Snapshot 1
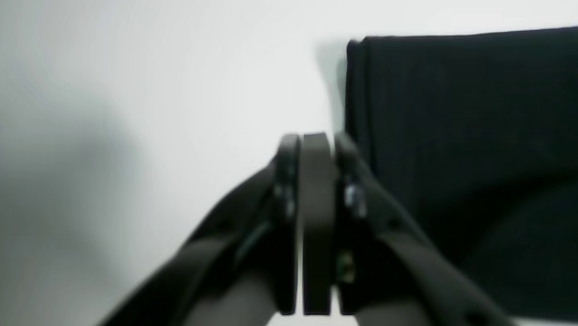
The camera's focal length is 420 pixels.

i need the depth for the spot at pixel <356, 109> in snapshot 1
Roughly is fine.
24 cm.
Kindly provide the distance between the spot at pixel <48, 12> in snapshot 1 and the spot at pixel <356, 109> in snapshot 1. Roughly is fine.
22 cm.
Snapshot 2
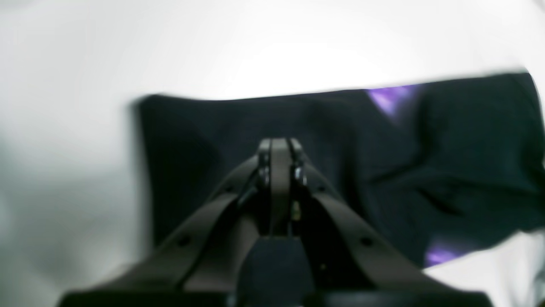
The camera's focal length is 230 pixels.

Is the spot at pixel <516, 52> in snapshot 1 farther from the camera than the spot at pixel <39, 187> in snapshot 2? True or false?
True.
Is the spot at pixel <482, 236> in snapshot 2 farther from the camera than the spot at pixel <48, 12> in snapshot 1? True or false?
False.
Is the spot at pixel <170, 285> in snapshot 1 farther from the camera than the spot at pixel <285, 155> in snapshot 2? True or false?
False.
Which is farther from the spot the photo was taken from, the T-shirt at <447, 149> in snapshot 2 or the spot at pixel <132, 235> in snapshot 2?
The T-shirt at <447, 149> in snapshot 2.
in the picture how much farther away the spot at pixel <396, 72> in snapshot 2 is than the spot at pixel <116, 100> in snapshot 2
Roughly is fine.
6 cm.
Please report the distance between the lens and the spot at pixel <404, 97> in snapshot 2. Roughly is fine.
24 cm.
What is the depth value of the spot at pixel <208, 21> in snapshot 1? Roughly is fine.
27 cm.
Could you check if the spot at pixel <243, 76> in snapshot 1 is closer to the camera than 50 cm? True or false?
True.
